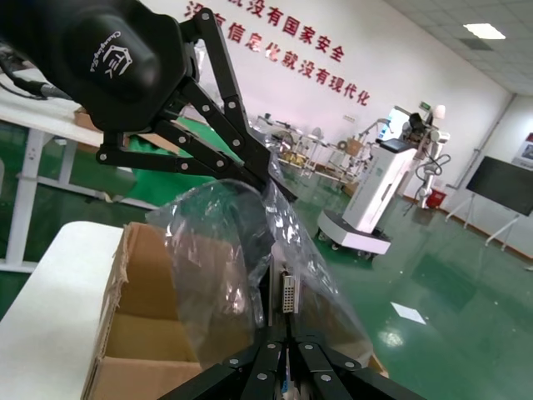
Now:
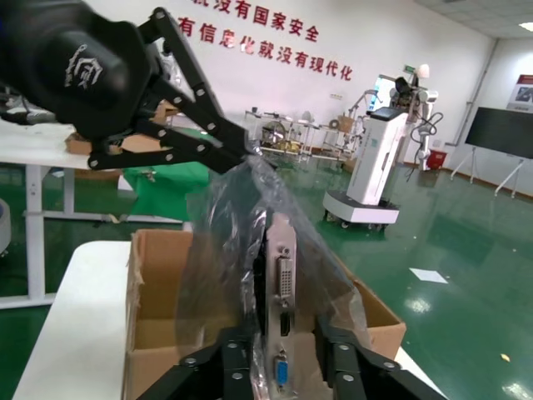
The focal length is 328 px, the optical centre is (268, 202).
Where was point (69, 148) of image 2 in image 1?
[76, 120]
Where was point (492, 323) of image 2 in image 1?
[462, 373]
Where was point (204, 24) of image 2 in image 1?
[234, 23]
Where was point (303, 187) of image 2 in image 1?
[300, 201]
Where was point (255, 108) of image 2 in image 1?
[268, 115]
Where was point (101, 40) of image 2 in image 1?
[137, 30]
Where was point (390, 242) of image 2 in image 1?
[376, 272]
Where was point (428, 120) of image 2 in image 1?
[435, 160]
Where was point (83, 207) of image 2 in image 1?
[79, 180]
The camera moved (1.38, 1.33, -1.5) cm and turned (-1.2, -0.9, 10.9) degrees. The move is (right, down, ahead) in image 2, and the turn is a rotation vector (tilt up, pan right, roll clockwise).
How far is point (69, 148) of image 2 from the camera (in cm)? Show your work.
Same point in image 1: (76, 120)
Lens distortion: small
Without the rotation = (76, 120) rotated by (1.2, 0.9, -10.9) degrees = (69, 151)
Parallax in y = 151 - 148 = 3 px, too small to triangulate
Depth ≈ 130.6 cm
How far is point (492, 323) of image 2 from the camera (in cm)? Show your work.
Same point in image 1: (462, 373)
Lens distortion: small
Without the rotation = (462, 373) rotated by (1.2, 0.9, -10.9) degrees = (495, 326)
Parallax in x = 495 - 492 = 3 px, too small to triangulate
Depth ≈ 212.1 cm
